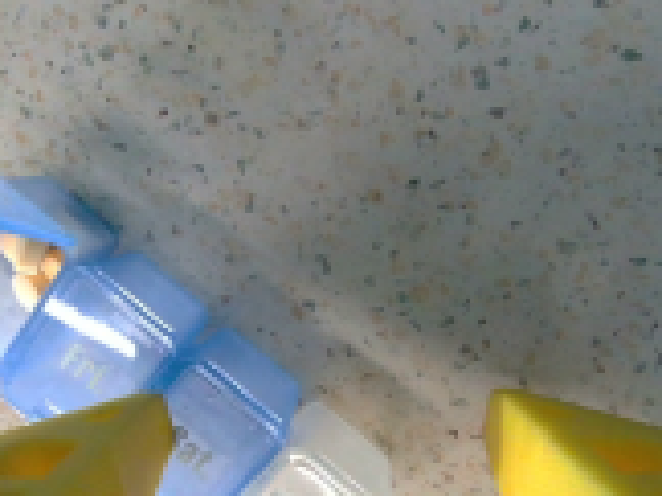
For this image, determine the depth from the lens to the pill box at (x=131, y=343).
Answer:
Approximately 9 cm
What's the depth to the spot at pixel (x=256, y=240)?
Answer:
Approximately 11 cm
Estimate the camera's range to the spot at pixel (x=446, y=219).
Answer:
Approximately 10 cm
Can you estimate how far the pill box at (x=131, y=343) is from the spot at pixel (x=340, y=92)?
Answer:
Approximately 7 cm
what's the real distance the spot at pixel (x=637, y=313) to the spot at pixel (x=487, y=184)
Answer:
Approximately 4 cm
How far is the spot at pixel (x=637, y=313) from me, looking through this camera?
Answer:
Approximately 10 cm
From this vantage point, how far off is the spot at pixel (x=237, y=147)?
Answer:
Approximately 10 cm
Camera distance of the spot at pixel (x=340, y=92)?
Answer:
Approximately 10 cm
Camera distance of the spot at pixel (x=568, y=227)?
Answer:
Approximately 10 cm
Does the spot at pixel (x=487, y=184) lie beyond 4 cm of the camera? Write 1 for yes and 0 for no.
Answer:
1
